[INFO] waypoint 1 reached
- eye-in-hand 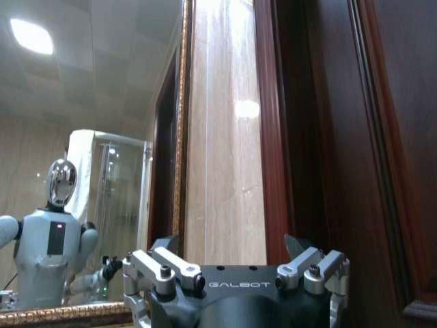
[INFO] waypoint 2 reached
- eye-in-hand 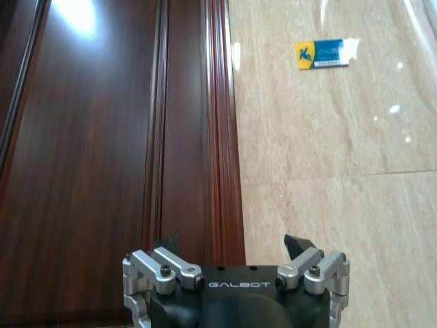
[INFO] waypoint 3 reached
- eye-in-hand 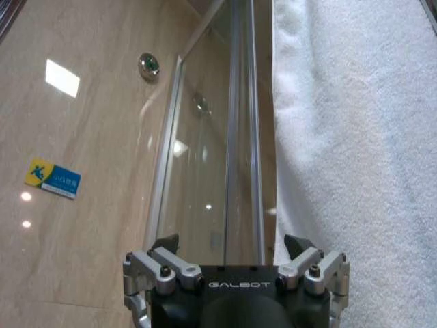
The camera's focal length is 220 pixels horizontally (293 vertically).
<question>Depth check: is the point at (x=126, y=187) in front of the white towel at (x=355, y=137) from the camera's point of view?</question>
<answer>no</answer>
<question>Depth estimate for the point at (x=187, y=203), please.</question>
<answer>0.764 m from the camera.</answer>
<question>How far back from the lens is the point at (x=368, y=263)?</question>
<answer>The point at (x=368, y=263) sits about 0.257 m away.</answer>
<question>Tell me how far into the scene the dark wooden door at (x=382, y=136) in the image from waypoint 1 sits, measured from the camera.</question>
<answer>It's 0.408 m away.</answer>
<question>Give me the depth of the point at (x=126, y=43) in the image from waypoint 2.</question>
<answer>Roughly 0.700 m from the viewpoint.</answer>
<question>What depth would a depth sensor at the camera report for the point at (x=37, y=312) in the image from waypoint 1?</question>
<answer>Close to 0.559 m.</answer>
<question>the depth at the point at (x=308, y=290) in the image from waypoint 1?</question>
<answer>It's about 0.130 m away.</answer>
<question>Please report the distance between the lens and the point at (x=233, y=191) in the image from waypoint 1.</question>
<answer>0.693 m.</answer>
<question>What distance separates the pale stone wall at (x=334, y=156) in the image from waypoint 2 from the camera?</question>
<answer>Roughly 0.454 m.</answer>
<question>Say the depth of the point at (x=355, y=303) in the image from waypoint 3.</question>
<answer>It's about 0.252 m away.</answer>
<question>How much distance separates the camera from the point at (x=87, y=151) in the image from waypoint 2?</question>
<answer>The point at (x=87, y=151) in the image from waypoint 2 sits about 0.594 m away.</answer>
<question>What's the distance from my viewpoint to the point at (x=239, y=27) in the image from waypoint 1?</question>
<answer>It's about 0.798 m away.</answer>
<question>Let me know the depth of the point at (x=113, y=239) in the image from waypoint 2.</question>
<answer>Somewhere near 0.523 m.</answer>
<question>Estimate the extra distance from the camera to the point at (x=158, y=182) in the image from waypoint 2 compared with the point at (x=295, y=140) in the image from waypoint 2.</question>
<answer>Just about 0.088 m.</answer>
